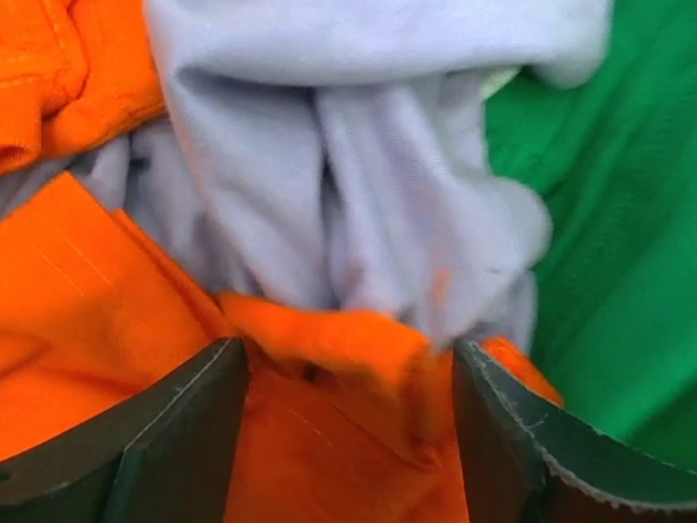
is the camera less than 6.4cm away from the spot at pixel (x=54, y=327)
no
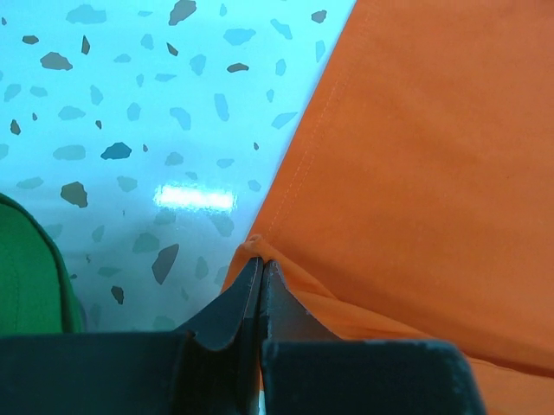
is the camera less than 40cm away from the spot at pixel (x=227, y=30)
yes
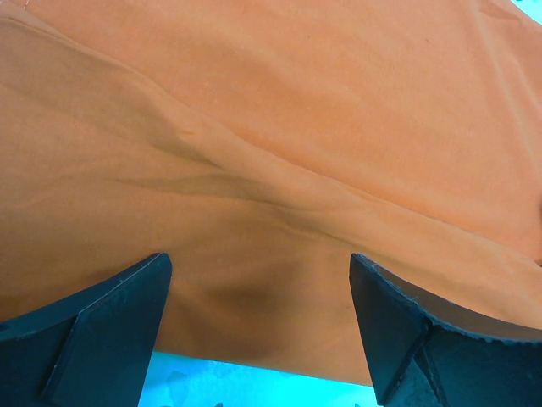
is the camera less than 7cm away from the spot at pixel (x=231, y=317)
no
